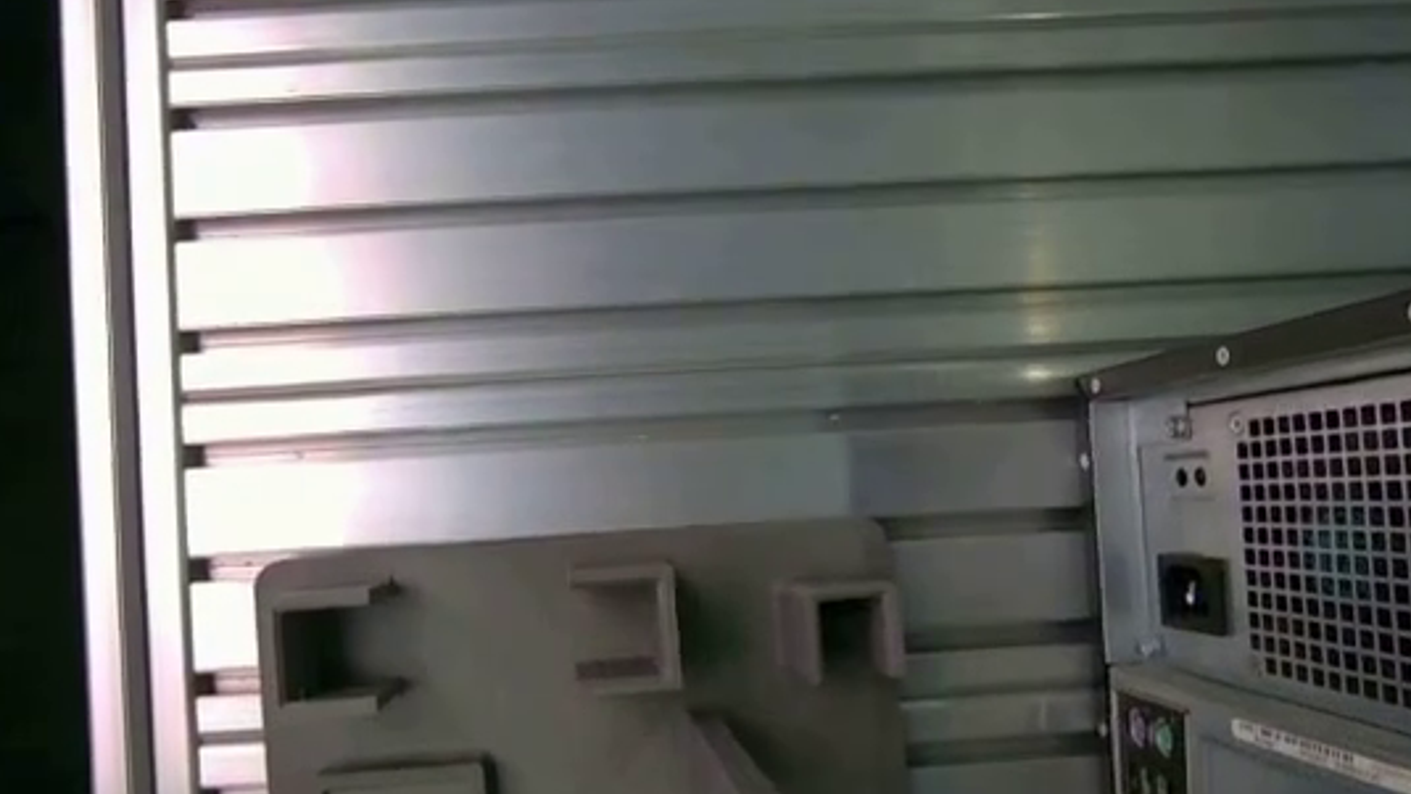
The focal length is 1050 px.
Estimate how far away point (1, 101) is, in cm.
119.7
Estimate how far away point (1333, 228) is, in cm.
37.3
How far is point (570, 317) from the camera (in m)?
0.368
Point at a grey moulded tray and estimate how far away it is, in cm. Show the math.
Location: (499, 710)
Opposite edges: (270, 788), (902, 750)
Span in the image = √((902 − 270)² + (788 − 750)²) = 633 px
True span ≈ 21.7 cm
Depth = focal length × true span / span in the image = 1050 × 21.7 / 633 = 36.0 cm
